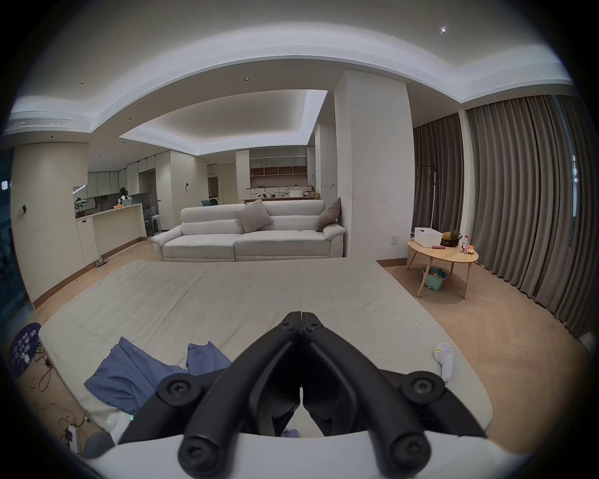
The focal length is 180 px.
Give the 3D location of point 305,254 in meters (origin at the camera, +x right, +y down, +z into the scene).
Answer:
(0.072, 0.174, 2.058)

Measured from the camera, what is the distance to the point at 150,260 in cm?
229.7

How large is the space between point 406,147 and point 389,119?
0.370 m

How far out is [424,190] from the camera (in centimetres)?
293.1

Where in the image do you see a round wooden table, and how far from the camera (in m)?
(443,256), 1.187 m

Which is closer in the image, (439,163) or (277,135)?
(439,163)

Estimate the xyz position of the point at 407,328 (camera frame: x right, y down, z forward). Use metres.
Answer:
(0.379, 0.311, 0.496)

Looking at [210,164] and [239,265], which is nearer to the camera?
[239,265]

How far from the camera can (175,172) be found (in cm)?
416.8

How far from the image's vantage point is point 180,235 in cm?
244.8

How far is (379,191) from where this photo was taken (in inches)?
68.73

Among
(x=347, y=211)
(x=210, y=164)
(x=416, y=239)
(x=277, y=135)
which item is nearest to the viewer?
(x=416, y=239)

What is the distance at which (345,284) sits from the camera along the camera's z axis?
0.825 meters

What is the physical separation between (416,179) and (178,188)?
6308 millimetres

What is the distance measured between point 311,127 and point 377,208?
3.155 m

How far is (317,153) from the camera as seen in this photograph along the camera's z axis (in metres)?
3.894

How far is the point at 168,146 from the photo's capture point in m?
3.503

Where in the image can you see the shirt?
(130, 374)

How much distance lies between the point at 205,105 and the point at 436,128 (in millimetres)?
4290
